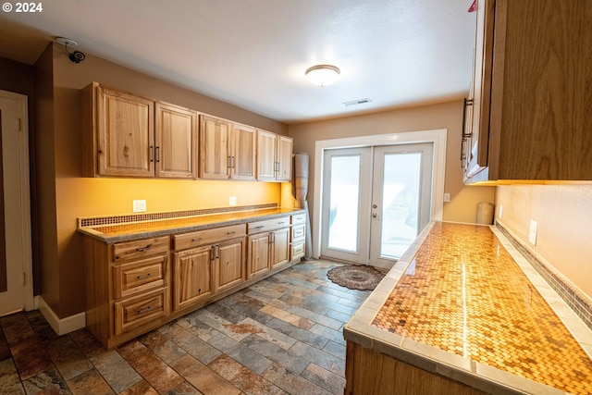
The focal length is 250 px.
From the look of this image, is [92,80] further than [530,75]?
Yes

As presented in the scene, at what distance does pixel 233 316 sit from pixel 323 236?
2.32 metres

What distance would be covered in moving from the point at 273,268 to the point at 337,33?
2.86 metres

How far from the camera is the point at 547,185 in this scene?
4.24 ft

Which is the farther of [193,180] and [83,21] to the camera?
[193,180]

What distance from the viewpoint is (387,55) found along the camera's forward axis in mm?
2119

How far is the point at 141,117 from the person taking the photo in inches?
90.0

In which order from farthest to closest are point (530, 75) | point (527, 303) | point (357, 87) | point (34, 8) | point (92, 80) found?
point (357, 87), point (92, 80), point (34, 8), point (527, 303), point (530, 75)

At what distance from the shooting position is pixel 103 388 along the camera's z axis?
1622 mm

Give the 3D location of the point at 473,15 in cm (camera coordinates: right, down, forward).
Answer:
(114, -117, 160)

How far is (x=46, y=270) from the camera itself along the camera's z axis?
2.39m

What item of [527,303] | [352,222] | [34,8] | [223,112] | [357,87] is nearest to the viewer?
[527,303]

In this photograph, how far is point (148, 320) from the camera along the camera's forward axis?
217cm

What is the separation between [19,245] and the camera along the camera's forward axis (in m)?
2.46

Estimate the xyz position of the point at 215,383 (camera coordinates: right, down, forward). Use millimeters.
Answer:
(-539, 1253, 1679)

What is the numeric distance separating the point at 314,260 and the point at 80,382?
323 cm

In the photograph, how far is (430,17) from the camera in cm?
166

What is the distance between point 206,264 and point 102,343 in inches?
39.5

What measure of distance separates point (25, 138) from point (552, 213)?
4088mm

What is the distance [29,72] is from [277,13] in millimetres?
2595

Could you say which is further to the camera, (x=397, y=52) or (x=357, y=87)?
(x=357, y=87)

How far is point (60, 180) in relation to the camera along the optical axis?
2.11 meters

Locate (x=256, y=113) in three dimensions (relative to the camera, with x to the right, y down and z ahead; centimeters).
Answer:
(-63, -134, 397)
